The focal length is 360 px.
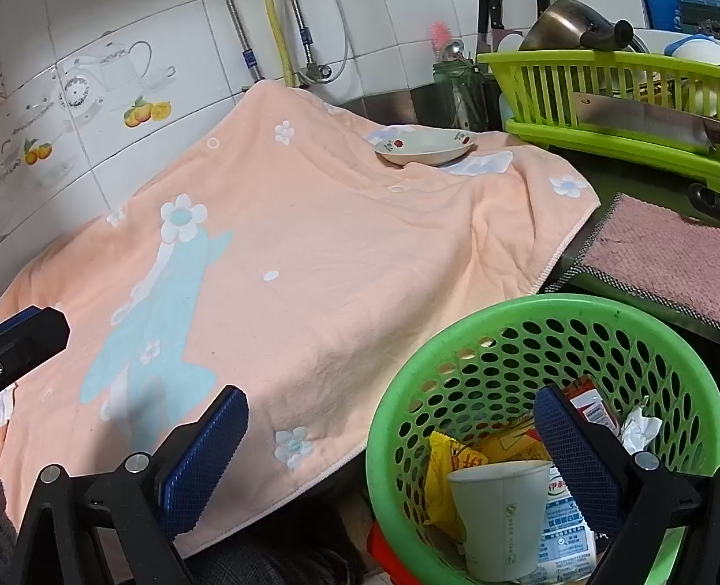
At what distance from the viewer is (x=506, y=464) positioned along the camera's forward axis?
21.3 cm

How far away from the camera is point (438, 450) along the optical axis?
28.2cm

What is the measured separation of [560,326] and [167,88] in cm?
76.7

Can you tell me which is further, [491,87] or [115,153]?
[491,87]

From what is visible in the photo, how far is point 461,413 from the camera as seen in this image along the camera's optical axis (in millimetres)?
330

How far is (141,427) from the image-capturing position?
260 millimetres

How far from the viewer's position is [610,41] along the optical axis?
23.0cm

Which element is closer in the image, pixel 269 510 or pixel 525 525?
pixel 525 525

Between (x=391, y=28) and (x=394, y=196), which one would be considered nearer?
(x=394, y=196)

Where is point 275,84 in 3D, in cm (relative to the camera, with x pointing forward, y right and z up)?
(60.3, -17.4, 40.8)

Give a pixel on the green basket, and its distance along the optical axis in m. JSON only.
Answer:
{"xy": [678, 358], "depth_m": 0.196}

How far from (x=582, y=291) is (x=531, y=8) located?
690 mm

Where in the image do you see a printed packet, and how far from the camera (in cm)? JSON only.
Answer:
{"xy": [566, 531], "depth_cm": 19.2}

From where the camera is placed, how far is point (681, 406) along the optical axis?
7.37 inches

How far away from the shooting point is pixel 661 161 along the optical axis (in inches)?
11.83

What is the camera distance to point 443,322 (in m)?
0.35

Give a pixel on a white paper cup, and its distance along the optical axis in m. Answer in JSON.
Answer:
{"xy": [499, 520], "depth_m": 0.184}

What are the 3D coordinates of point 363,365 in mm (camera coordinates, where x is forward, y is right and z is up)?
(310, 3, -65)

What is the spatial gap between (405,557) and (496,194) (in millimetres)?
367

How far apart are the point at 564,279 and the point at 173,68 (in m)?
0.76
